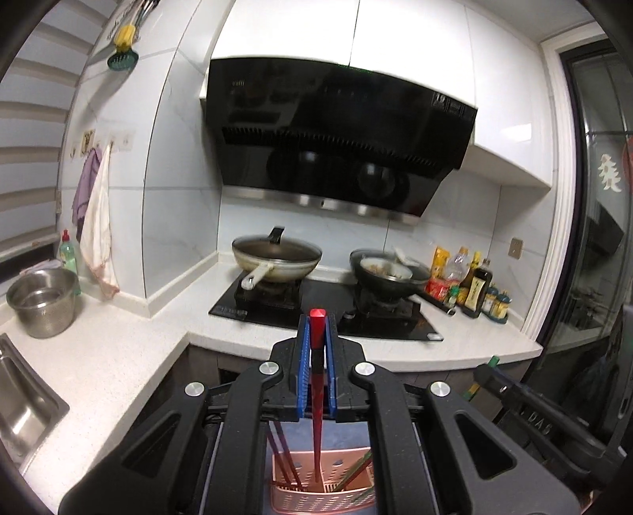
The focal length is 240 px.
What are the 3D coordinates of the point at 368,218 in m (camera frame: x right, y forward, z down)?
(0.237, 1.099, -0.176)

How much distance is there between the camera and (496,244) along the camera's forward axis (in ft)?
3.576

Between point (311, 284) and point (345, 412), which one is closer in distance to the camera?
point (345, 412)

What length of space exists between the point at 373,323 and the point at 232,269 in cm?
66.3

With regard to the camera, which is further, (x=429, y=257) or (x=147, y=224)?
(x=429, y=257)

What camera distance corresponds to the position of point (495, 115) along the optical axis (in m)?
0.594

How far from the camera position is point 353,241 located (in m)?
1.124

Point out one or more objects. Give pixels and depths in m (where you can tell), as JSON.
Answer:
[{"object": "green dish-soap bottle", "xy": [69, 254]}, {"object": "red chopstick", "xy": [317, 416]}, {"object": "perforated steel pot", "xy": [41, 303]}, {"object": "black glass gas hob", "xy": [331, 296]}, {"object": "steel sink", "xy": [23, 400]}, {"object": "white speckled stone L-shaped countertop", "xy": [130, 349], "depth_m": 0.423}]

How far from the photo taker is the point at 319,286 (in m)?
1.037

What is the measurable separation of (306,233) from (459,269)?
78.6cm

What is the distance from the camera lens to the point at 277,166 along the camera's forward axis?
90.6 centimetres

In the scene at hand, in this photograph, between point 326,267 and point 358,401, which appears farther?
point 326,267

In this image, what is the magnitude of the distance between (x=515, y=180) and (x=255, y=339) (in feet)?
4.219

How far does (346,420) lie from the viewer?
0.064 metres

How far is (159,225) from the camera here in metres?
0.591

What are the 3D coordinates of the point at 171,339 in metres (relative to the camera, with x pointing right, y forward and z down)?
(-0.368, 0.513, 0.208)

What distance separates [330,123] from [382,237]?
610 mm

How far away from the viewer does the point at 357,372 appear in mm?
74
